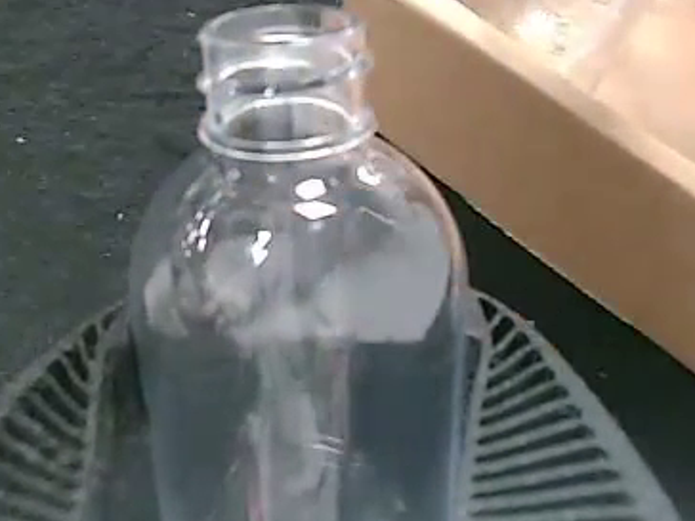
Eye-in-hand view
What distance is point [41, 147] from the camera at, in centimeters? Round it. 22cm
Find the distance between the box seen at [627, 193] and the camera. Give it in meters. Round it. 0.20m
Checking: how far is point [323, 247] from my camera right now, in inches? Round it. 4in
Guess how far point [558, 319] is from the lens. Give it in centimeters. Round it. 22cm
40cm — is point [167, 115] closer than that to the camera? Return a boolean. true
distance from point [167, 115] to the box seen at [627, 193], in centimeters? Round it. 12cm
